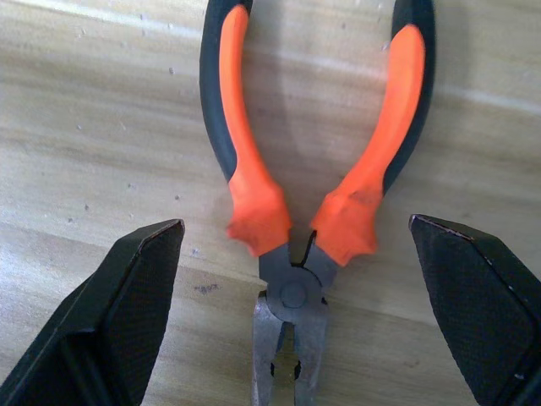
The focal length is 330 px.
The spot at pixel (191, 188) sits 11.9 centimetres from the camera.
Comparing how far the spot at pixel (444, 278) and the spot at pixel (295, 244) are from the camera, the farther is the spot at pixel (295, 244).
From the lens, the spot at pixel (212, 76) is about 9.9 centimetres away.
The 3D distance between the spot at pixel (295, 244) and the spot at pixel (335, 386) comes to 5.4 centimetres.
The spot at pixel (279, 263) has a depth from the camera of 10.2 centimetres.
